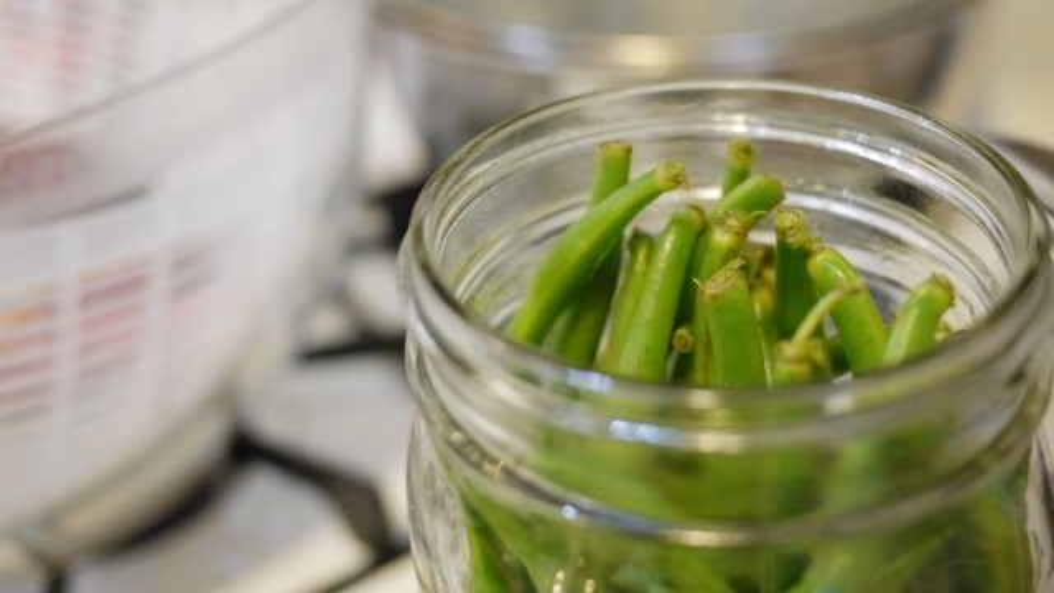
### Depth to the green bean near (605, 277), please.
29.0 centimetres

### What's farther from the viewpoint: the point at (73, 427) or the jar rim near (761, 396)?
the point at (73, 427)

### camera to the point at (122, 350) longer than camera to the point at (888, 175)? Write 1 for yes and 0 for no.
1

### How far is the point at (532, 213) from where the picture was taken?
30.5 centimetres

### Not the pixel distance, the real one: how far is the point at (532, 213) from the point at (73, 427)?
9.6 centimetres

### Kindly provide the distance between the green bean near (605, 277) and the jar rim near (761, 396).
5.8 centimetres

